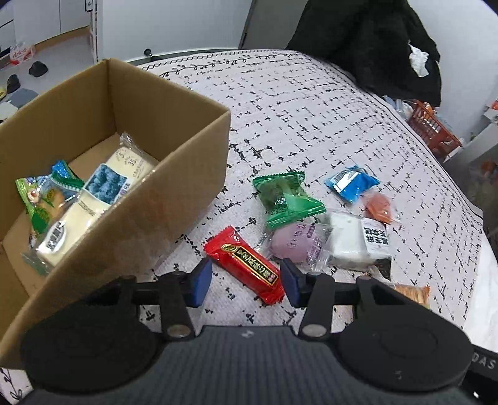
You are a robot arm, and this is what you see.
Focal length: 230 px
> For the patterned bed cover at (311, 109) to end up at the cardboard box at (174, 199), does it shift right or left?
Left
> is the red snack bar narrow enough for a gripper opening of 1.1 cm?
No
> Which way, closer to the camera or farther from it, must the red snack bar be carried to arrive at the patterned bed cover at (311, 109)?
Farther
